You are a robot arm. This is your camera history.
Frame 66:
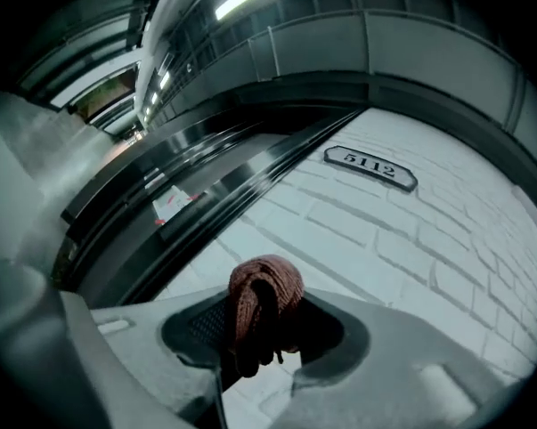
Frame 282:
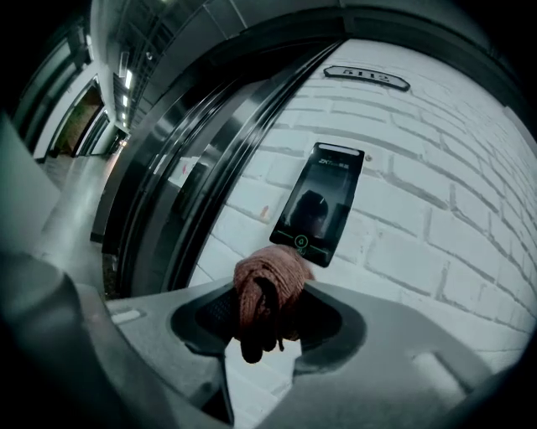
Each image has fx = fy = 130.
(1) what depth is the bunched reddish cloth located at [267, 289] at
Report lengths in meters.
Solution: 0.074 m
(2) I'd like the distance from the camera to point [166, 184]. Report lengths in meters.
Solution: 0.777 m
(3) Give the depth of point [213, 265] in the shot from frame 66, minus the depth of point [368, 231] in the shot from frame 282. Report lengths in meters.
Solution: 0.077 m
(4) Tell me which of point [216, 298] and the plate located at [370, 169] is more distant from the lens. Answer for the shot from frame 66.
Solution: the plate located at [370, 169]
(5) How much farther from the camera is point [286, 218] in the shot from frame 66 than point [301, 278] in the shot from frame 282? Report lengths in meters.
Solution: 0.162 m
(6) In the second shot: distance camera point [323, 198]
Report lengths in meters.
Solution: 0.138 m
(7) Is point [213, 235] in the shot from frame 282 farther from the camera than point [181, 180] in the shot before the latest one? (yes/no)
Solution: no
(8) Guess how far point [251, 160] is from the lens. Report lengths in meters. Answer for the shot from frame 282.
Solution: 0.230 m
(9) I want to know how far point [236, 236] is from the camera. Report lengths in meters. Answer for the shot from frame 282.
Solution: 0.195 m
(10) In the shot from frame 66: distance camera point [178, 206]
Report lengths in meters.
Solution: 0.672 m
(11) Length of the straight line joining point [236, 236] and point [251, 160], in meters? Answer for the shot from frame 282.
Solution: 0.144 m
